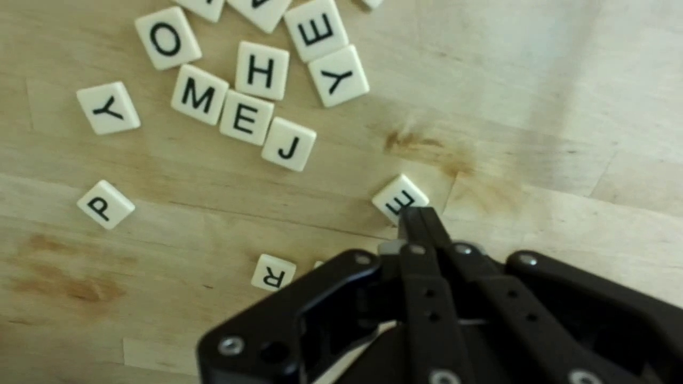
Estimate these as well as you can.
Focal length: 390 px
Estimate the camera's range to the surface at 206,304.

around 21.0 cm

Roughly how far is the surface at 76,42 from the surface at 208,238 in the actual scene?

around 9.6 cm

The surface at 275,128 and the surface at 208,238: which one is nearer to the camera?

the surface at 275,128

What distance is the surface at 637,34 from the camera at?

around 14.4 cm

Quick one: depth of the surface at 16,35?

around 14.9 cm

Estimate the distance between the camera and the surface at 571,82.

around 15.2 cm

